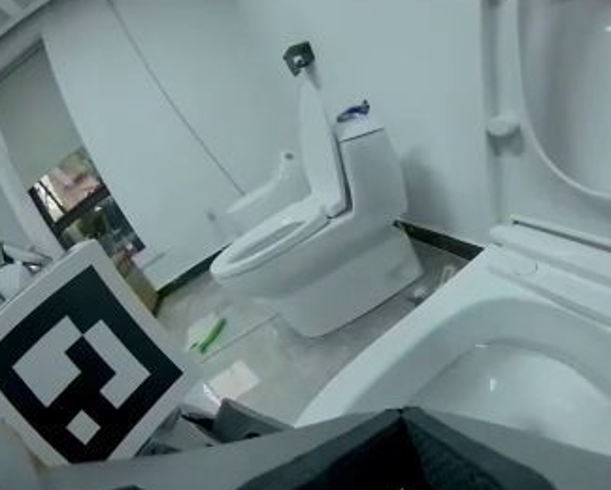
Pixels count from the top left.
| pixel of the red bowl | no red bowl in view |
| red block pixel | not in this picture |
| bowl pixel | (551, 311) |
